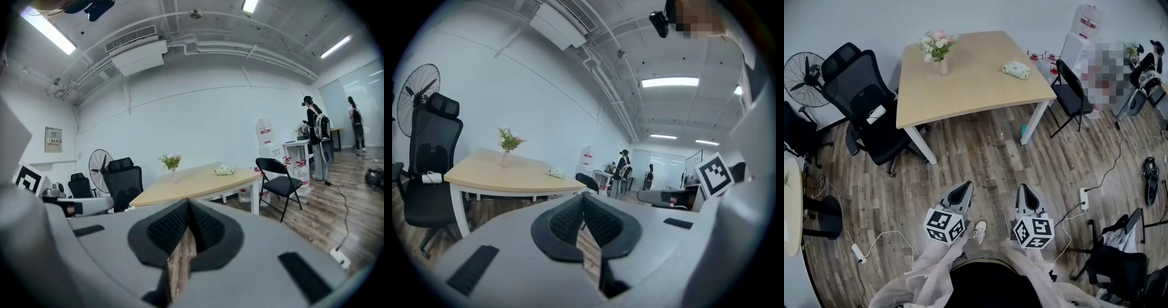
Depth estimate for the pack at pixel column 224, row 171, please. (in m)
0.79 m.

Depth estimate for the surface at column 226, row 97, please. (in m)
1.57 m.

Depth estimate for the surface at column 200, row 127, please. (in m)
1.57 m.

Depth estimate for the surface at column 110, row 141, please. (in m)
1.55 m.

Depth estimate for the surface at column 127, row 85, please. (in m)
1.48 m.

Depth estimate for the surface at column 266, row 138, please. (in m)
1.39 m.

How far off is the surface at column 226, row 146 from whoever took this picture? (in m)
1.57 m.

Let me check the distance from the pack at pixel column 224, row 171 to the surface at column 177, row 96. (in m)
1.52 m.

